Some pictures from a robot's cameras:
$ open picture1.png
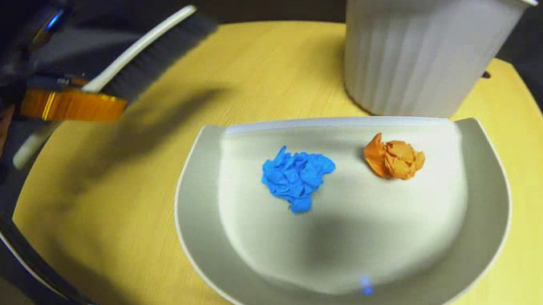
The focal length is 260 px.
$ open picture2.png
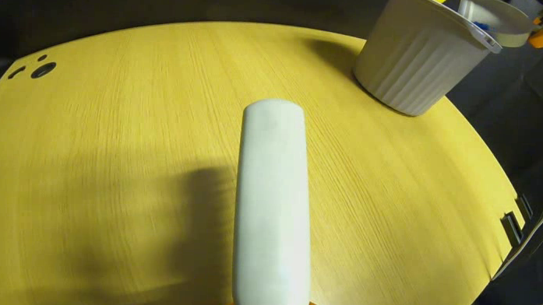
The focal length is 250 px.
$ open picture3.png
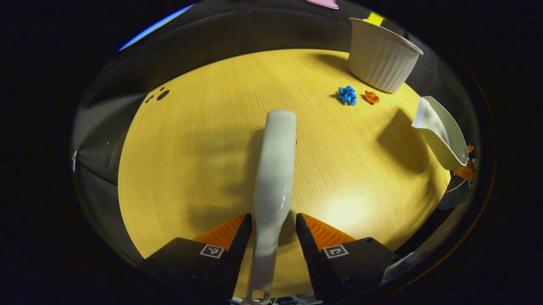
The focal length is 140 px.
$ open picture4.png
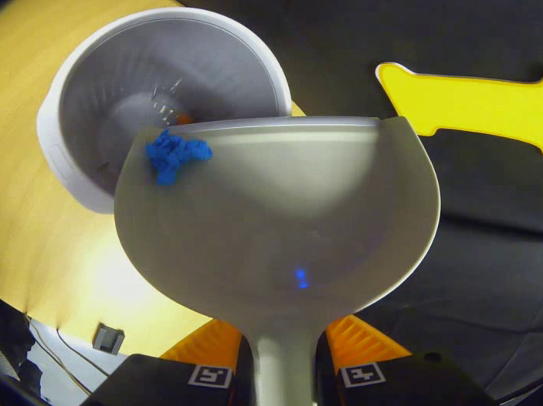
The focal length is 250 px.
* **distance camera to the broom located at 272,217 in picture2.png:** 103 millimeters
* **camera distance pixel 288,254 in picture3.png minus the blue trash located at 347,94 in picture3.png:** -75 millimeters
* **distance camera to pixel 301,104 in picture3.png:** 207 millimeters
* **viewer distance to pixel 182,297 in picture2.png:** 151 millimeters
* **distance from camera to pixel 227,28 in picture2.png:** 429 millimeters
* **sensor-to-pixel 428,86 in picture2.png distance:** 335 millimeters
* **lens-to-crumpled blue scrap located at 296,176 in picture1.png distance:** 180 millimeters
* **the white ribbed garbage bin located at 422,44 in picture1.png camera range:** 189 millimeters
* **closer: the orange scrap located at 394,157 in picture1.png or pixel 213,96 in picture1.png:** the orange scrap located at 394,157 in picture1.png
